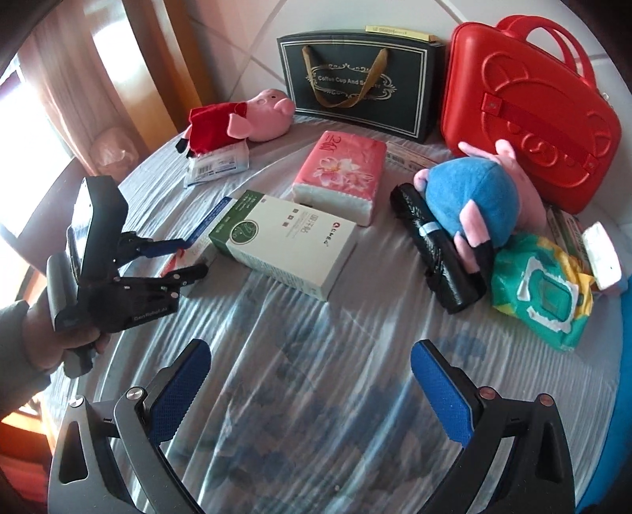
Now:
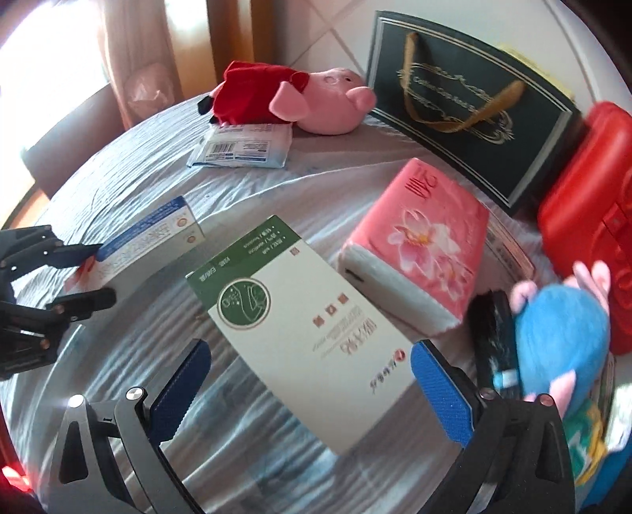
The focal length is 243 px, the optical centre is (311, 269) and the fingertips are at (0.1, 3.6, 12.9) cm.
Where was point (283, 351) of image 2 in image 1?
[271, 243]
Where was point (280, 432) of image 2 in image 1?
[288, 307]
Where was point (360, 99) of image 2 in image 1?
[284, 108]
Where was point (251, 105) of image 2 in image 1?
[214, 136]
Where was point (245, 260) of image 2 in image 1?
[238, 214]
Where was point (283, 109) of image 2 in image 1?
[236, 131]
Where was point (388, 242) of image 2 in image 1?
[313, 176]
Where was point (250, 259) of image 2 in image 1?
[241, 213]
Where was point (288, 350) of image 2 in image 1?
[273, 242]
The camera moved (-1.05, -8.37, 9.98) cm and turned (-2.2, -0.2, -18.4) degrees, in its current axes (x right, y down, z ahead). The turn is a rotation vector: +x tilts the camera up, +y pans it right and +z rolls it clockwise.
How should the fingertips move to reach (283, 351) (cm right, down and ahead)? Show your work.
Same point in image 1: (271, 243)
Lens distortion: small
Without the rotation = (271, 243) rotated by (2.2, 0.2, 18.4) degrees = (283, 222)
Shift in y = 222 - 351 = -129 px
Pixels from centre = 222 - 269 = -47 px
Depth = (focal length * move down - pixels from centre * move ahead) / shift = (243 * (-8.37) - (-47) * 9.98) / (-129) = (-2033.91 - (-469.06)) / (-129) = -1564.85 / (-129) = 12.1 cm
Right of the camera ~ -1.5 cm
Down from the camera ~ 4.3 cm
From the fingertips = (right, down, depth) - fingertips = (-1.5, 4.3, 12.1) - (0.1, 3.6, 12.9) = (-1.6, 0.7, -0.8) cm
Between the fingers? yes
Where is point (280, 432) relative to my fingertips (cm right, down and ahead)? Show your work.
Same point in image 1: (288, 307)
Lens distortion: too large to triangulate
Depth by eye ~ 12.6 cm
Right of the camera ~ -1.9 cm
Down from the camera ~ 10.2 cm
From the fingertips = (right, down, depth) - fingertips = (-1.9, 10.2, 12.6) - (0.1, 3.6, 12.9) = (-2.0, 6.6, -0.3) cm
Between the fingers? no
